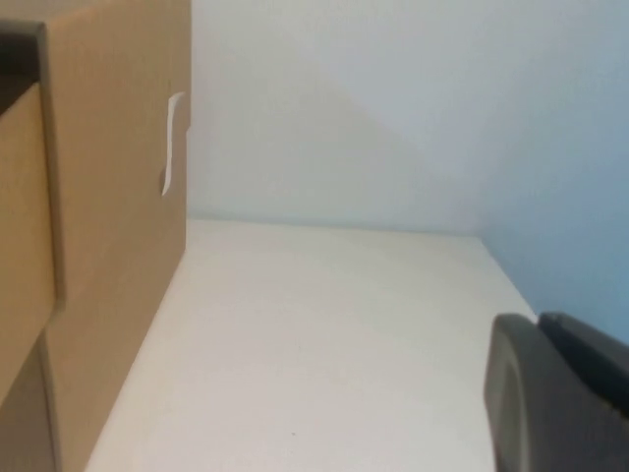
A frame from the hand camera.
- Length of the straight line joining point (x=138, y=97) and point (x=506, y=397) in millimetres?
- 354 mm
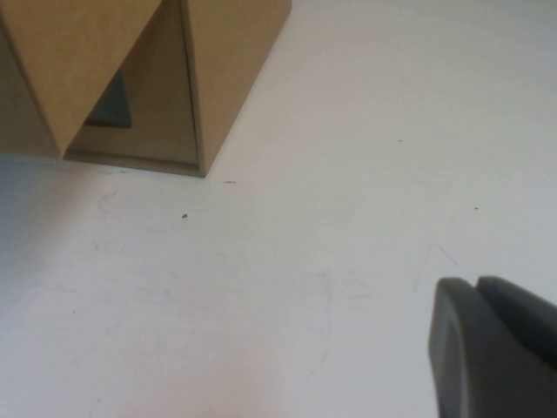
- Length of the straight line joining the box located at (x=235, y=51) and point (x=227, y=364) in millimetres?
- 255 mm
